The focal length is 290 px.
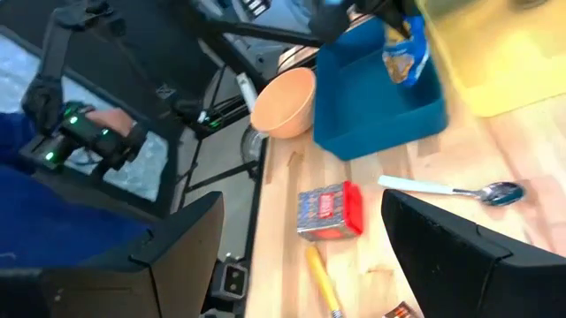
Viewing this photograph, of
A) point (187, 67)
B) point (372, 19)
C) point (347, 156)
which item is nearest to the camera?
point (347, 156)

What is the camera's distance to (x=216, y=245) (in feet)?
0.31

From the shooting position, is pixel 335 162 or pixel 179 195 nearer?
pixel 335 162

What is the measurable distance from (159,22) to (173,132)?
1.19 meters

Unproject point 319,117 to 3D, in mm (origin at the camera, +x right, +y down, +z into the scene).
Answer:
(62, -63, 468)

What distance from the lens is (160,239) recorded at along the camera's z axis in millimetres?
68

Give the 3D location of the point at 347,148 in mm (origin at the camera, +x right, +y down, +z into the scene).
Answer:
(98, -12, 433)

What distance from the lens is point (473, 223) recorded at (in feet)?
0.26

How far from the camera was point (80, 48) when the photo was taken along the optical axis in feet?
8.45

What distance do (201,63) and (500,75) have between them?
341.3cm

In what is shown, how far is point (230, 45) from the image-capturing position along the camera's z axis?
23.48 inches

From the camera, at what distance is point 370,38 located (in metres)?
0.55

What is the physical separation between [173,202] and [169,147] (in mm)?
671

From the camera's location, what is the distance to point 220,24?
22.00 inches

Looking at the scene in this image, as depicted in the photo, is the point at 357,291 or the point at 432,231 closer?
the point at 432,231

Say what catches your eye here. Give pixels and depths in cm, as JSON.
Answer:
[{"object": "spoon", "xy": [502, 194], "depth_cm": 29.9}, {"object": "snack packet", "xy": [402, 49], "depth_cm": 38.0}, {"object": "pink bowl", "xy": [283, 101], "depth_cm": 59.4}, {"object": "spice tin", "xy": [327, 212], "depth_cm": 38.0}, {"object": "blue bin", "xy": [380, 97], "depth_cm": 49.3}]

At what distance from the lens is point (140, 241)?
0.221ft

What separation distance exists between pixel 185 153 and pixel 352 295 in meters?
2.82
